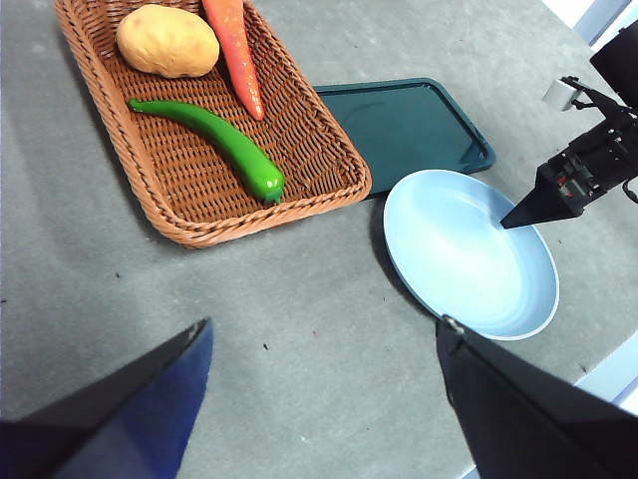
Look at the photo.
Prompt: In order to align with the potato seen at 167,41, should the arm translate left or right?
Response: Left, no doubt.

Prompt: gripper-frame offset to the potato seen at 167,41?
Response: Measured from the fingertips in the gripper frame, the potato seen at 167,41 lies 143 millimeters to the left, 96 millimeters up and 332 millimeters forward.

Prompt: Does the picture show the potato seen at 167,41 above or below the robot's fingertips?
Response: The potato seen at 167,41 appears above the robot's fingertips in the picture.

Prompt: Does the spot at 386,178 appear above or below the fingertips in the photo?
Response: In the photo, the spot at 386,178 is above the fingertips.

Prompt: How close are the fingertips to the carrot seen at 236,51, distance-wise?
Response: Looks like 387 millimeters.

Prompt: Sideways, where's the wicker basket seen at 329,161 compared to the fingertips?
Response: For the wicker basket seen at 329,161: 3 millimeters to the right.

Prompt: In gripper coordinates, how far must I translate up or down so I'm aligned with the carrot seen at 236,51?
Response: For the arm to point straight at the carrot seen at 236,51, its up/down shift in the gripper's own frame is 89 millimeters up.

